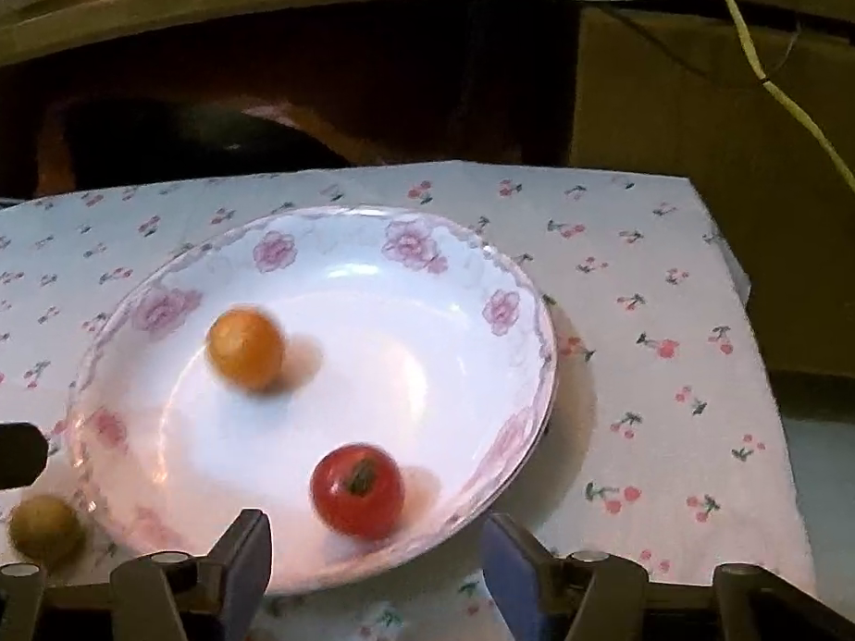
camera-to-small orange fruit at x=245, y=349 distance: 26 centimeters
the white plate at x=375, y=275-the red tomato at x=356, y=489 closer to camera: the red tomato
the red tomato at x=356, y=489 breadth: 3 centimeters
